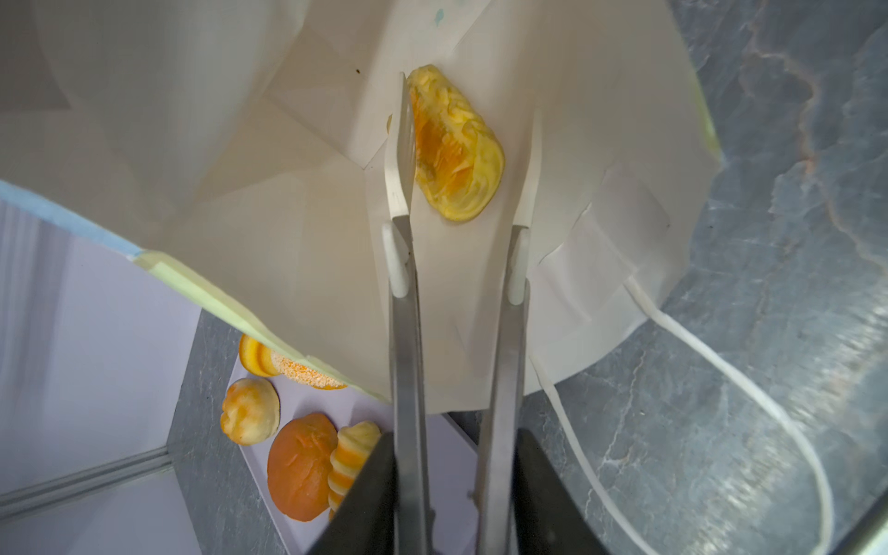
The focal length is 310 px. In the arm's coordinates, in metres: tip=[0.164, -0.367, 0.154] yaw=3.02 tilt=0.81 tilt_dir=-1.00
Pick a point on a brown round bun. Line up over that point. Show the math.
Brown round bun: pixel (303, 446)
Where the gripper would land: (565, 376)
Offset right in the image ≈ -0.247 m
Offset up in the image ≈ -0.082 m
Image right, in the arm's axes = (cos(yaw), sin(yaw)) = (cos(3.02), sin(3.02)) = (-0.993, 0.121)
Image up, in the arm's axes = (-sin(yaw), cos(yaw)) = (-0.121, -0.993)
Move = offset right × image right + offset up × image up = -0.247 × (-0.993, 0.121) + (-0.082) × (-0.121, -0.993) = (0.255, 0.052) m
Goal = tip + move = (0.164, -0.367) + (0.255, 0.052) = (0.419, -0.315) m
Distance to move = √(0.255² + 0.052²) = 0.260 m
Lined up already (within 0.02 m)? 0.260 ≥ 0.02, so no
